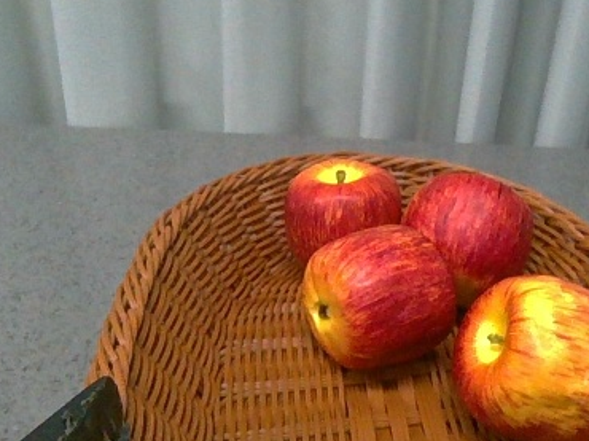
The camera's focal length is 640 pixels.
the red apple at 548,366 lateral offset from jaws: Right by 7.5 centimeters.
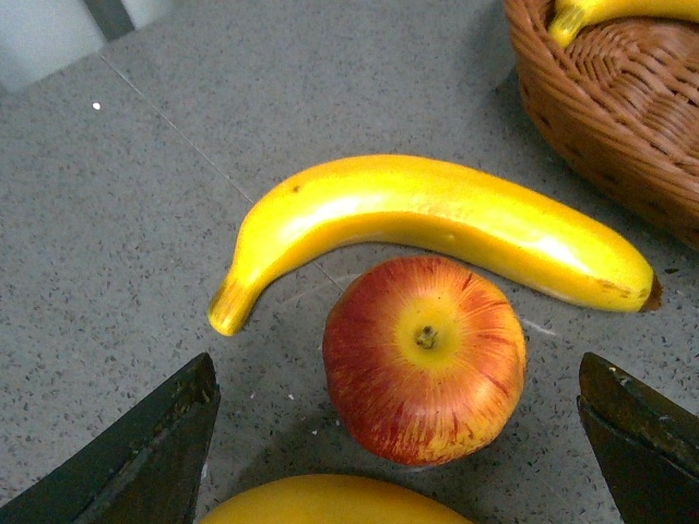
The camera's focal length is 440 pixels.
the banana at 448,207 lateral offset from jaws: Right by 3.2 centimeters.
